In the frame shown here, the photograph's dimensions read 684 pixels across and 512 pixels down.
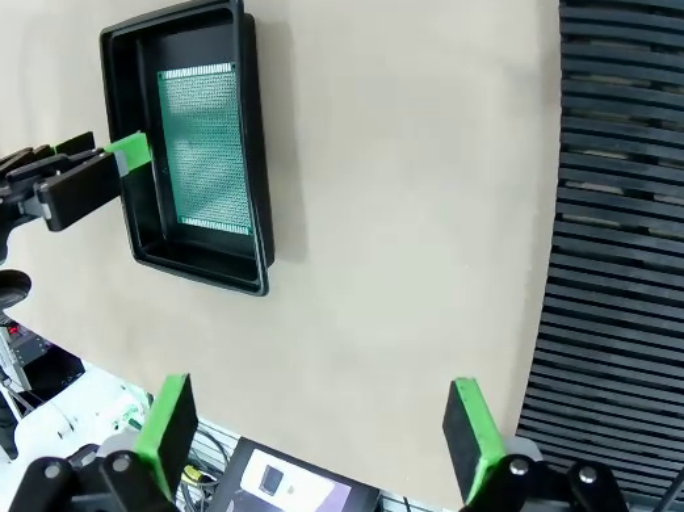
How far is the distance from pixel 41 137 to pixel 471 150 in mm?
454

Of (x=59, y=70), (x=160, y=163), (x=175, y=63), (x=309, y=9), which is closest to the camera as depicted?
(x=309, y=9)

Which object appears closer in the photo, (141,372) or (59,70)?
(59,70)

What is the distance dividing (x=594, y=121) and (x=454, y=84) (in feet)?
0.244

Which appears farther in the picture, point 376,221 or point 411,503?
point 411,503

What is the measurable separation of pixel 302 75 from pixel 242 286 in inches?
5.63

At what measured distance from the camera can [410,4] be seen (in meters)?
0.215

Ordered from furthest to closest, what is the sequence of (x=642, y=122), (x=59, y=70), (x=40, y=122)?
(x=40, y=122), (x=59, y=70), (x=642, y=122)

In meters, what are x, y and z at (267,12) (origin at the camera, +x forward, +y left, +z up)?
(0.255, 0.044, 0.147)

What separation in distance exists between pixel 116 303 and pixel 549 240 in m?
0.436

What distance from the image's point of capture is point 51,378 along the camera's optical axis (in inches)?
83.11

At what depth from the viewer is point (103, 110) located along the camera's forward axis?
363mm

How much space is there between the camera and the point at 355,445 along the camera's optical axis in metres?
0.363

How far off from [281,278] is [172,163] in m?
0.125

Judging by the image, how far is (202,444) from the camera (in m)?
0.793

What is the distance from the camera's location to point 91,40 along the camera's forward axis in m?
0.338

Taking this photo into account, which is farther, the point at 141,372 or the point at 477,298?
the point at 141,372

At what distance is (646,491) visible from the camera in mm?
218

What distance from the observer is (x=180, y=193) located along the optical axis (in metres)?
0.349

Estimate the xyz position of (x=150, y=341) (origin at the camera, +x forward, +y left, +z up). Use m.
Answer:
(0.463, 0.202, -0.092)

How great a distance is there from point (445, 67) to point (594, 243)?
112mm

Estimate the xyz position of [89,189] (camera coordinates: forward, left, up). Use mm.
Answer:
(253, 152, 40)

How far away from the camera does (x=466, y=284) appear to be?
0.860ft
